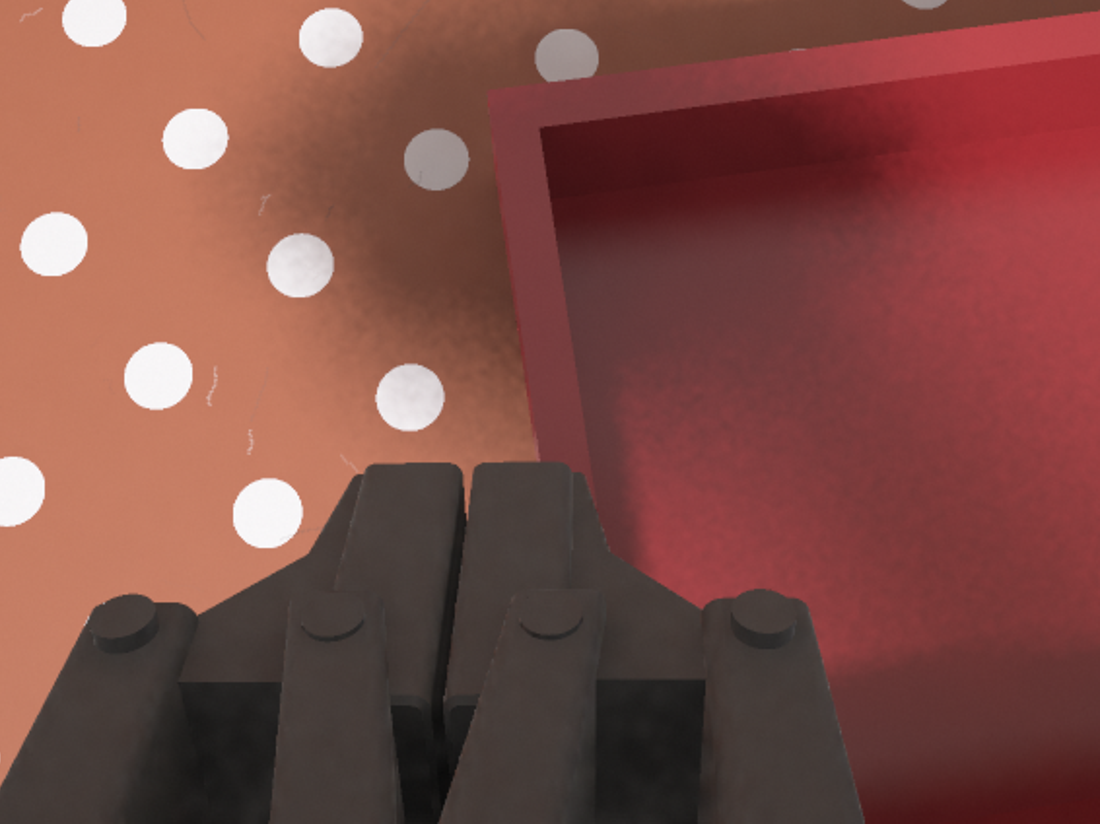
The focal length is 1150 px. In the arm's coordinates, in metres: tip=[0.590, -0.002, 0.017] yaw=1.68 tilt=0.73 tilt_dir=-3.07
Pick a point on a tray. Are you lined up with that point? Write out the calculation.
Tray: at (891, 381)
Going straight down, the gripper lands at: (502, 568)
Error right in the image ≈ 0.066 m
Error up in the image ≈ 0.030 m
Image right, in the arm's axes = (cos(yaw), sin(yaw)) = (cos(1.68), sin(1.68)) = (-0.109, 0.994)
Image up, in the arm's axes = (-sin(yaw), cos(yaw)) = (-0.994, -0.109)
Move = error right · image right + error up · image up = 0.066 · (-0.109, 0.994) + 0.030 · (-0.994, -0.109) = (-0.037, 0.062) m
Goal = tip + move = (0.590, -0.002) + (-0.037, 0.062) = (0.553, 0.060) m
Distance to move = √((-0.037)² + 0.062²) = 0.072 m
Lined up (within 0.02 m)? 0.072 ≥ 0.02, so no
